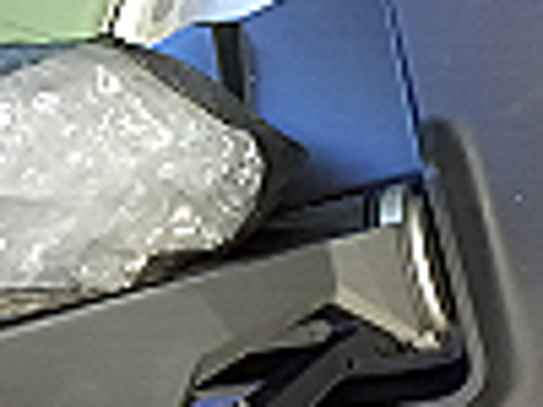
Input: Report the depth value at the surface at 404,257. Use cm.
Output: It's about 30.5 cm away.
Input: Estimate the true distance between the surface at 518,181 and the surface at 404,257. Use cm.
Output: Close to 11.6 cm.
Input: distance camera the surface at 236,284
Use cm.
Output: Roughly 19.1 cm from the viewpoint.
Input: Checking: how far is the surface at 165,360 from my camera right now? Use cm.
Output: I'd say 16.6 cm.
